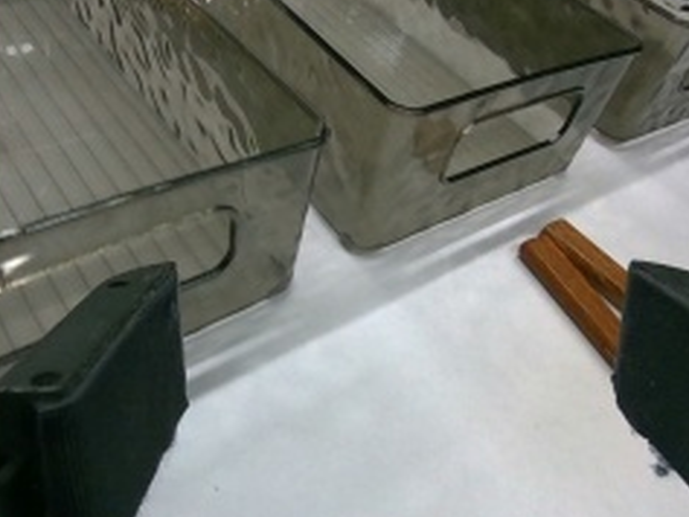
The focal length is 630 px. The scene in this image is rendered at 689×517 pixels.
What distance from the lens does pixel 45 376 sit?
0.07 meters

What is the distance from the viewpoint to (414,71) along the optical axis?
1.246 ft

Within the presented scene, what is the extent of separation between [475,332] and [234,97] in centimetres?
13.2

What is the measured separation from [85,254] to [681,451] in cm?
14.3

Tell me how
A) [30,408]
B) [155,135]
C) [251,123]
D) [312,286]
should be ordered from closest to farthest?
[30,408], [251,123], [312,286], [155,135]

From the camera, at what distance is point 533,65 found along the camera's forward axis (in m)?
0.34

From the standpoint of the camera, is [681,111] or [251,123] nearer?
[251,123]

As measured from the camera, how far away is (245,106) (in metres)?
0.23

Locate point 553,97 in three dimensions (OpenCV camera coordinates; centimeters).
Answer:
(9.0, -6.9, 26.9)

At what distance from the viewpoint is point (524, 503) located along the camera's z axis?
0.21 m

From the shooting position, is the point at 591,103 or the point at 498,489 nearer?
the point at 498,489

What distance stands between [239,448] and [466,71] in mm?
271

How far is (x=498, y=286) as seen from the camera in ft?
0.90

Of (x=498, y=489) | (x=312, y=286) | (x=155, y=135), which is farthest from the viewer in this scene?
(x=155, y=135)

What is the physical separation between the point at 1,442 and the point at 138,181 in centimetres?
21.9

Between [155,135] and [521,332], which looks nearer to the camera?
[521,332]

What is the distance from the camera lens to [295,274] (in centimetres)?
25.8

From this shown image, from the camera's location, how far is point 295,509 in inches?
7.65

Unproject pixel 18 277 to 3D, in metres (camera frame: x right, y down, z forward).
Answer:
(-0.081, 0.005, 0.158)

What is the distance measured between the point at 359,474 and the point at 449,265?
0.350 ft

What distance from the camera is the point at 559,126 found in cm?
29.9

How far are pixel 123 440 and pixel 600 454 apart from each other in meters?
0.20

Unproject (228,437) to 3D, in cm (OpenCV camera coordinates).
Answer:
(-3.8, 5.8, 20.6)
